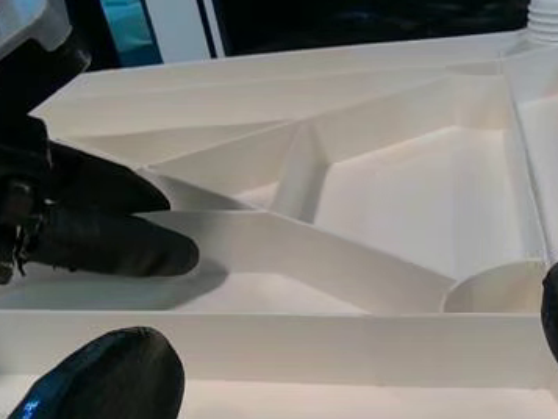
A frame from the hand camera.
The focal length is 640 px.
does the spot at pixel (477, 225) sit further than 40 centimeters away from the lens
nope
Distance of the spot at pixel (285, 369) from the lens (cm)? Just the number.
19.1
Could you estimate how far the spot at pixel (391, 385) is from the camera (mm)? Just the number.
182
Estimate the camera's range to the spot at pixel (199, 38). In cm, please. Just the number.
90.9
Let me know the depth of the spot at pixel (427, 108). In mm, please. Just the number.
363
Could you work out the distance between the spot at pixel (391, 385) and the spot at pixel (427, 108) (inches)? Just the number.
8.6
